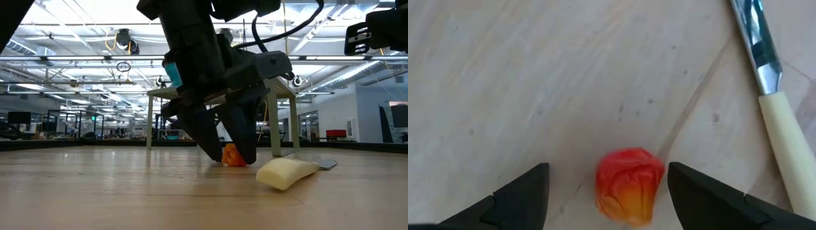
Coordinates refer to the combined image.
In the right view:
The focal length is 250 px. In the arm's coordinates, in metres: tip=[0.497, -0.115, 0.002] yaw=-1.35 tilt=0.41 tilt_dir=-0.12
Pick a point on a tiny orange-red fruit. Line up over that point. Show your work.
Tiny orange-red fruit: pixel (629, 184)
Spot straight below the gripper: (607, 170)
Offset right in the image ≈ 0.004 m
Offset up in the image ≈ -0.002 m
Image right, in the arm's axes = (cos(yaw), sin(yaw)) = (cos(-1.35), sin(-1.35)) = (0.219, -0.976)
Image up, in the arm's axes = (-sin(yaw), cos(yaw)) = (0.976, 0.219)
Move = offset right × image right + offset up × image up = 0.004 × (0.219, -0.976) + (-0.002) × (0.976, 0.219) = (-0.001, -0.004) m
Target = tip + move = (0.497, -0.115) + (-0.001, -0.004) = (0.496, -0.119) m
Length of the move = √((-0.001)² + (-0.004)²) = 0.004 m
Lined up to begin with (within 0.02 m)? 0.004 < 0.02, so yes
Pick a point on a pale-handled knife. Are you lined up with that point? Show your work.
Pale-handled knife: pixel (779, 133)
Spot straight below the gripper: (607, 170)
Offset right in the image ≈ 0.078 m
Offset up in the image ≈ 0.016 m
Image right, in the arm's axes = (cos(yaw), sin(yaw)) = (cos(-1.35), sin(-1.35)) = (0.219, -0.976)
Image up, in the arm's axes = (-sin(yaw), cos(yaw)) = (0.976, 0.219)
Move = offset right × image right + offset up × image up = 0.078 × (0.219, -0.976) + 0.016 × (0.976, 0.219) = (0.033, -0.073) m
Target = tip + move = (0.497, -0.115) + (0.033, -0.073) = (0.530, -0.188) m
Length of the move = √(0.033² + (-0.073)²) = 0.080 m
Lined up (within 0.02 m)? 0.080 ≥ 0.02, so no
